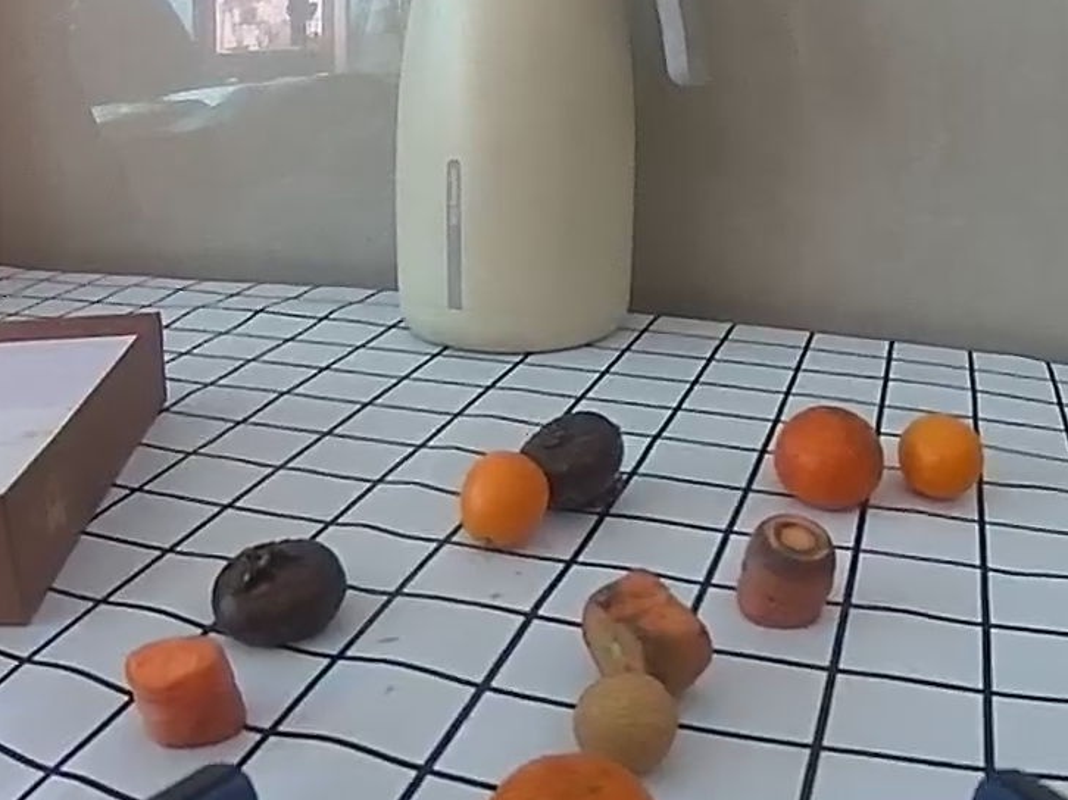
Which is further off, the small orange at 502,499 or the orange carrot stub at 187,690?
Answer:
the small orange
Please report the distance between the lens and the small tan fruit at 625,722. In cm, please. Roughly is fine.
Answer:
about 27 centimetres
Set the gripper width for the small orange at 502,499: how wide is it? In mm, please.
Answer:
about 31 millimetres
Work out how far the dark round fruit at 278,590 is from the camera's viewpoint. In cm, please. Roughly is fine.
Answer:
about 32 centimetres
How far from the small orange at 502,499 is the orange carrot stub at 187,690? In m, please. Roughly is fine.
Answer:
about 0.14 metres
